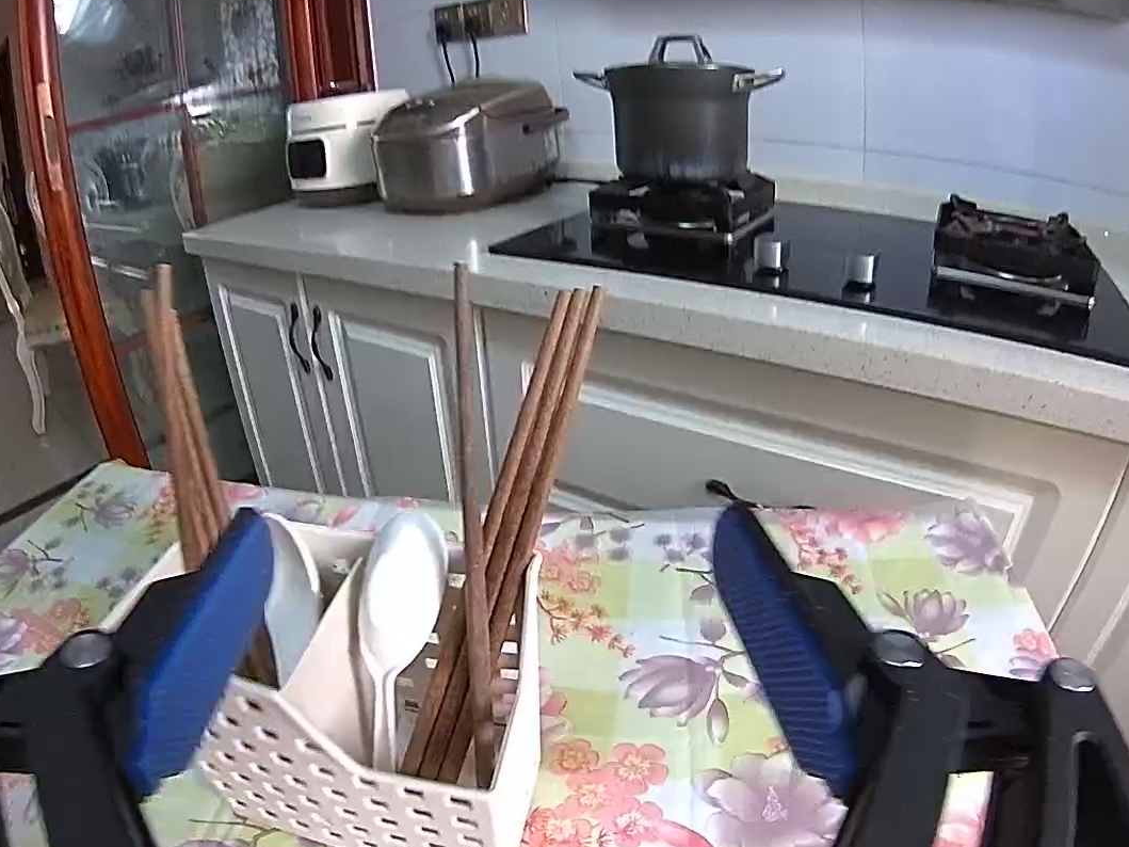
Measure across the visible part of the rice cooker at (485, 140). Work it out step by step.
Real span ≈ 34.6 cm
Edge pixels: (376, 164), (562, 124)
Apparent span = √((562 - 376)² + (164 - 124)²) = 190 px
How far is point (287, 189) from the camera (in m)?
1.642
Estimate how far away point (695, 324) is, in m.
0.607
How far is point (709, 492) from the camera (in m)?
0.692
